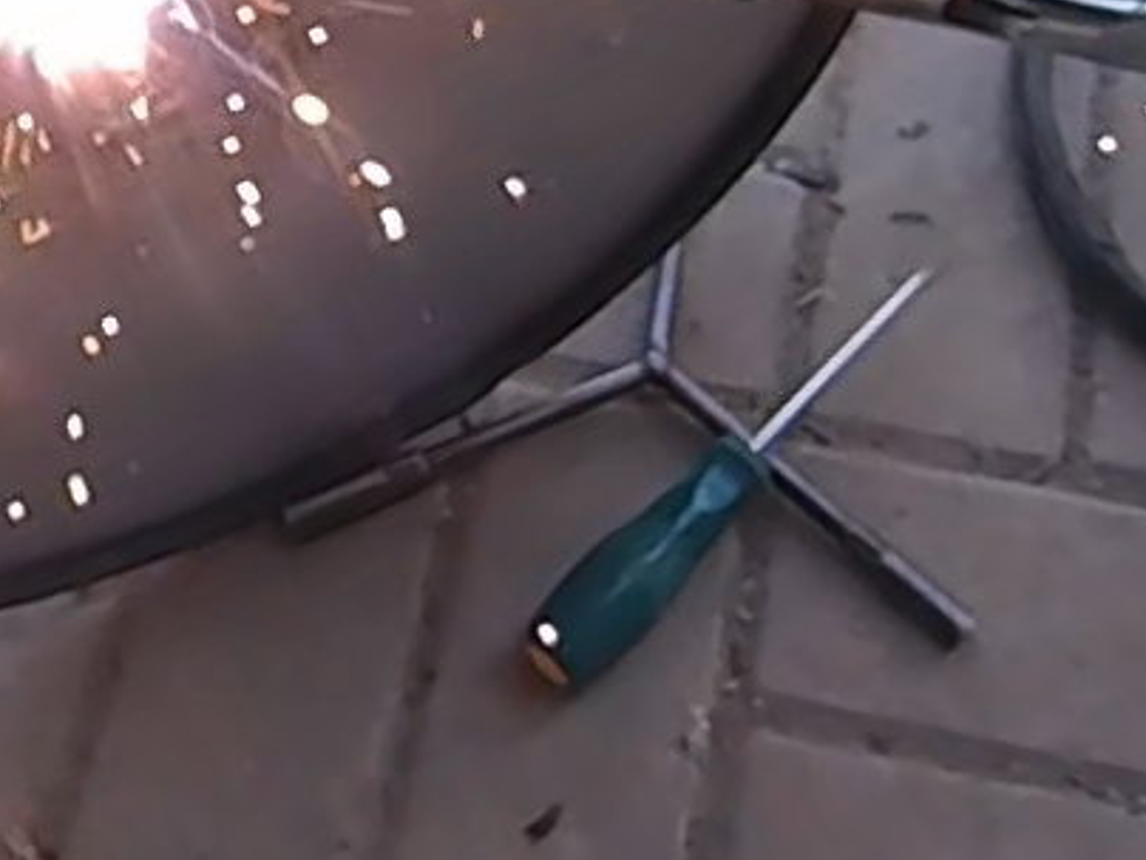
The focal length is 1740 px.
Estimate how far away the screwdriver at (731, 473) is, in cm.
57.9
